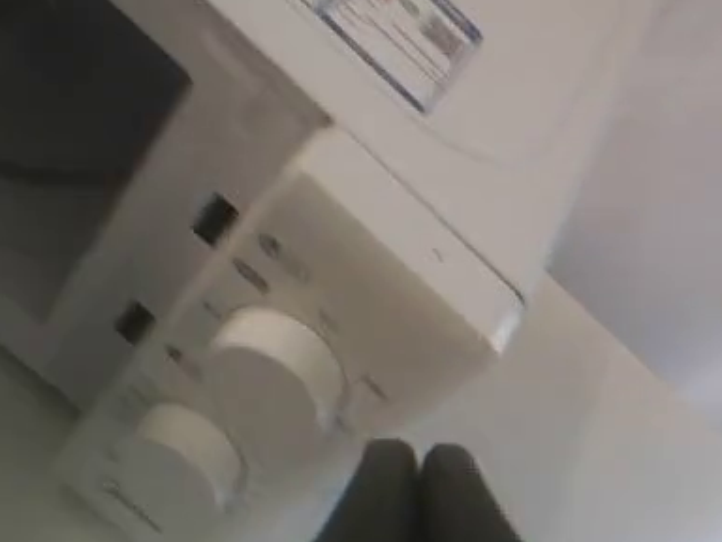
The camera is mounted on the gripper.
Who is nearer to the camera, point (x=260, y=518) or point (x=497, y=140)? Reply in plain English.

Measured from the camera, the closer of point (x=260, y=518) and point (x=497, y=140) is point (x=497, y=140).

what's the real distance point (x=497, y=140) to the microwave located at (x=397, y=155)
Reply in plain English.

Point (x=497, y=140) and the microwave located at (x=397, y=155) are 5.0 cm apart.

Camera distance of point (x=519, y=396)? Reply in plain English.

Point (x=519, y=396) appears at a camera distance of 65.1 cm.

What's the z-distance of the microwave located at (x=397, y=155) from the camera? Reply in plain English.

The microwave located at (x=397, y=155) is at a depth of 29.5 cm.

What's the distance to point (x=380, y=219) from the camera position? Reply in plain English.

The camera is separated from point (x=380, y=219) by 27.5 cm.

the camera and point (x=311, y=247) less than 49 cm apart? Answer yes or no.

Yes

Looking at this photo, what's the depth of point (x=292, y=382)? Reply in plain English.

Along the camera's viewing axis, point (x=292, y=382) is 29.6 cm out.

